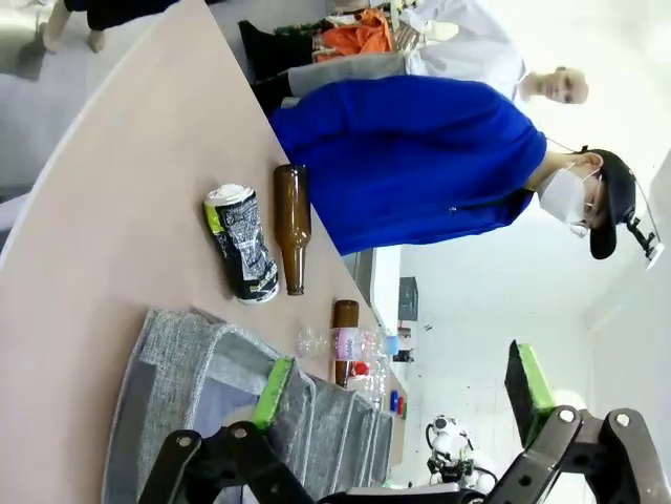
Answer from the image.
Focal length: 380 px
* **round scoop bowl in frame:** no
* **camera distance difference the surface at x=466, y=329 vs the silver can near x=242, y=245:** 124 inches
* **depth of the surface at x=358, y=477:** 29 inches
